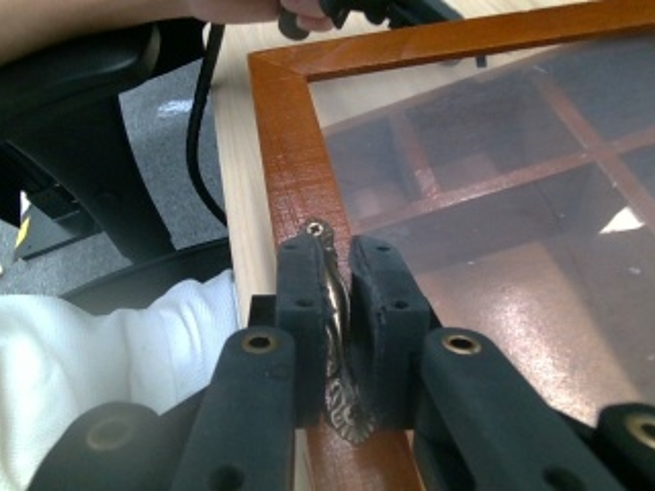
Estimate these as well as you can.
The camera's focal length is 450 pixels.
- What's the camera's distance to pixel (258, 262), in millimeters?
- 262 mm.
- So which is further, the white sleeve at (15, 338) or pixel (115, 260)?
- Pixel (115, 260) sits farther back.
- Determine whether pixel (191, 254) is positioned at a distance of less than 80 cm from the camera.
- yes
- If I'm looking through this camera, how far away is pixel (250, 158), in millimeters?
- 313 mm or so.
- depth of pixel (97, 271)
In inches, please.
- Roughly 49.5 in from the viewpoint.
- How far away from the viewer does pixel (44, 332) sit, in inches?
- 11.6 in.
